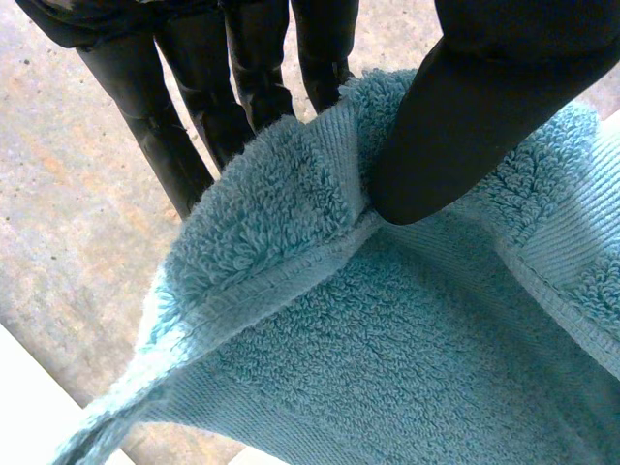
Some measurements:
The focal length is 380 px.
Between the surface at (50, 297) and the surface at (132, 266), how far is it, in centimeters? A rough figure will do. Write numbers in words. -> Fourteen centimetres
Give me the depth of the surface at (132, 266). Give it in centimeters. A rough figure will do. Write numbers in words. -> Sixty-five centimetres
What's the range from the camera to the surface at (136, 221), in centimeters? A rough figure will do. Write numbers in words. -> Sixty-five centimetres
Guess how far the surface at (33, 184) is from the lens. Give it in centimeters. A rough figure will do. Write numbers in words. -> Sixty-two centimetres
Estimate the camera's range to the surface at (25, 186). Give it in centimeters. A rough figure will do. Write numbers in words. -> Sixty-two centimetres
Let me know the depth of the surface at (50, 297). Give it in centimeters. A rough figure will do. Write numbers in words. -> Sixty-three centimetres
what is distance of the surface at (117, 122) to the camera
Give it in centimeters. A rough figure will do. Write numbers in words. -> Sixty-five centimetres
